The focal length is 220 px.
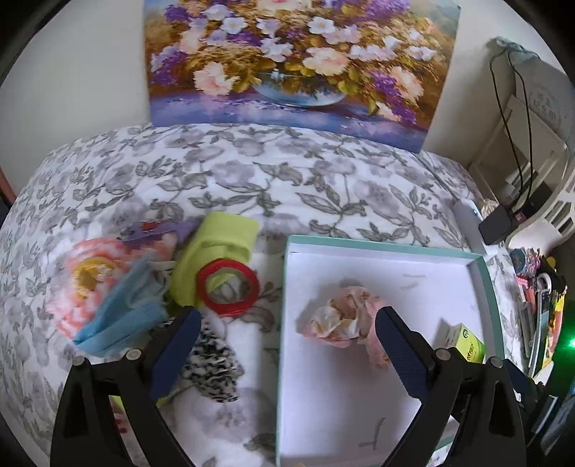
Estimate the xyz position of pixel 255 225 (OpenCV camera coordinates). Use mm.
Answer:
(-34, -24, 238)

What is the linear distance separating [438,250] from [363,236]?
4.09 inches

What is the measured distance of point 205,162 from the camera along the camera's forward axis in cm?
31.0

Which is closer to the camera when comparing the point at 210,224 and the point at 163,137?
the point at 210,224

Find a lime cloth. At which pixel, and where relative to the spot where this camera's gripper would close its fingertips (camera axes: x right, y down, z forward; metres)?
(216, 248), offset (-0.068, -0.033, 0.075)

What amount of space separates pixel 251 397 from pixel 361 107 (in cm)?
47.4

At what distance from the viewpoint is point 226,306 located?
189mm

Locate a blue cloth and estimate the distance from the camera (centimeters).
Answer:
(122, 316), 11.3 centimeters

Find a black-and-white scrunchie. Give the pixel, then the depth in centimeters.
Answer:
[212, 359], 13.9 centimeters

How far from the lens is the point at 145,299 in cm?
12.9

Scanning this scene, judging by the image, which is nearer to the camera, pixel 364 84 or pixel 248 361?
pixel 248 361

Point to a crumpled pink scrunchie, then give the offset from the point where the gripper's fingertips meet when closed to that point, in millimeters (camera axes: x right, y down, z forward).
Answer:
(345, 318), offset (52, 28, 51)

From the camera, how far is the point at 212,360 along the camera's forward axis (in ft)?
0.452

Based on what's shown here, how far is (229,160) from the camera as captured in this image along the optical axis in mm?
317

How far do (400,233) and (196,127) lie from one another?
41.4cm

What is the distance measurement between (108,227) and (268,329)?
0.841 feet

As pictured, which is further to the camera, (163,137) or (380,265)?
(163,137)

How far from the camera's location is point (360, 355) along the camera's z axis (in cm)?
18.8

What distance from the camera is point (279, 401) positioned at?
0.458ft

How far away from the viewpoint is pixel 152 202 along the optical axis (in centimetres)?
26.1

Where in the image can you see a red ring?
[228,287]

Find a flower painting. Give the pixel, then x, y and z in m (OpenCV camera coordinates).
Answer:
(298, 61), at (0.021, -0.325, 0.285)

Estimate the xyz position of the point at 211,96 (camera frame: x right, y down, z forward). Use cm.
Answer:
(-14.4, -29.1, 33.5)
